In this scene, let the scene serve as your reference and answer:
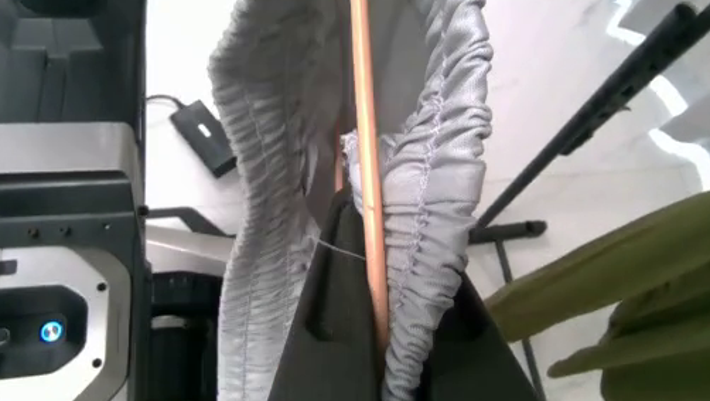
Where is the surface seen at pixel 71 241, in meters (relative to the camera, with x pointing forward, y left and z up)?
(0.388, 0.249, -0.036)

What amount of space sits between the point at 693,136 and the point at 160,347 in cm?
144.2

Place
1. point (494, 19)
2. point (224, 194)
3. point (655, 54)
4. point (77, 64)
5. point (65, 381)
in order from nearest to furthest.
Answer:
point (65, 381) < point (77, 64) < point (655, 54) < point (224, 194) < point (494, 19)

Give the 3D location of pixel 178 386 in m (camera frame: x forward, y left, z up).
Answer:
(0.785, 0.312, -0.328)

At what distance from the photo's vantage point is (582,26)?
148.4cm

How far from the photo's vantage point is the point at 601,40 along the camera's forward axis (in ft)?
4.813

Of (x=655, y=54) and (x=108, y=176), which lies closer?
(x=108, y=176)

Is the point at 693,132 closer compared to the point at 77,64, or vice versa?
the point at 77,64

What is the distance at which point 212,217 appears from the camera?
1.127m

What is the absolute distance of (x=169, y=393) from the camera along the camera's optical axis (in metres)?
0.777

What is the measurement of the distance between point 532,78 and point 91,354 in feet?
4.494

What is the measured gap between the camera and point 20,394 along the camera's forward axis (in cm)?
32.7

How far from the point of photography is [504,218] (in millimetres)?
1205

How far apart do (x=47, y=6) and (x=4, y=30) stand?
50mm

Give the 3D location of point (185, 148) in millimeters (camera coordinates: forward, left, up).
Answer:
(1194, 447, 139)

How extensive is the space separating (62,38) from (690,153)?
1.513 meters

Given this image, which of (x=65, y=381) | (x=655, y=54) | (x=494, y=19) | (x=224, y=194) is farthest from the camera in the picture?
(x=494, y=19)

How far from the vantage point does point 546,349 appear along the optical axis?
108.5 centimetres

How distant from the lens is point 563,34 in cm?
146.7

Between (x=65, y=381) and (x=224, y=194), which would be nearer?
(x=65, y=381)

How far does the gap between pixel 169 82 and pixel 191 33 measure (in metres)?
0.185

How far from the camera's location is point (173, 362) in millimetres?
795

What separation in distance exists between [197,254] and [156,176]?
16.41 inches
